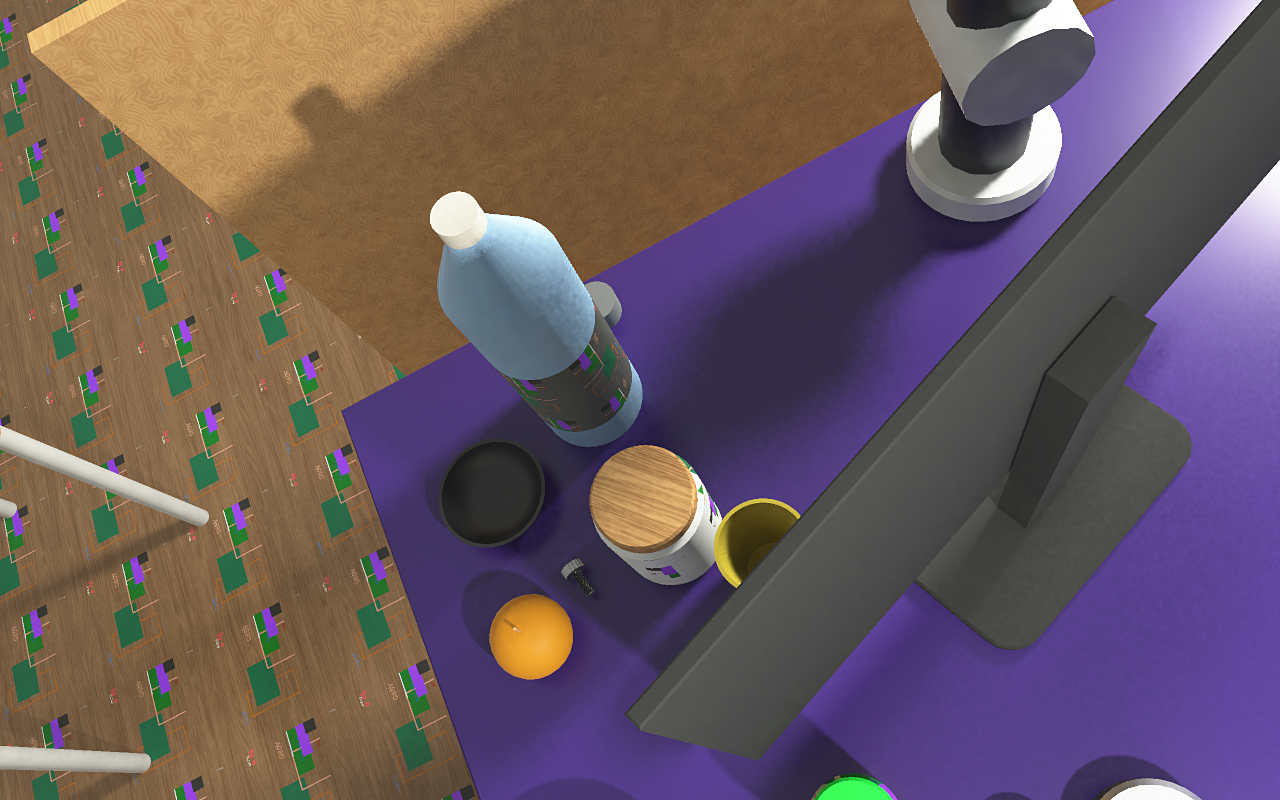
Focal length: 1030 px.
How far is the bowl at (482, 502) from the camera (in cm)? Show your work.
Actual size: about 9.3 cm
Edges: (452, 533), (532, 453)
Size in the image = sqrt((532 - 452)^2 + (533 - 453)^2) = 113 px
Distance = focal length * actual size / size in the image = 1030 * 9.3 / 113 = 84.8 cm
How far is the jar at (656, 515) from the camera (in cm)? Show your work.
Actual size: about 7.7 cm
Edges: (618, 553), (697, 475)
Size in the image = sqrt((697 - 618)^2 + (553 - 475)^2) = 111 px
Distance = focal length * actual size / size in the image = 1030 * 7.7 / 111 = 71.5 cm
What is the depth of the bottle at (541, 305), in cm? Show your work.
Actual size: about 8.3 cm
Edges: (486, 357), (576, 274)
Size in the image = sqrt((576 - 486)^2 + (357 - 274)^2) = 122 px
Distance = focal length * actual size / size in the image = 1030 * 8.3 / 122 = 70.1 cm
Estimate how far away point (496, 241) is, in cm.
62.8
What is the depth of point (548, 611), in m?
0.781
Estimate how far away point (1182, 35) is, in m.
0.886
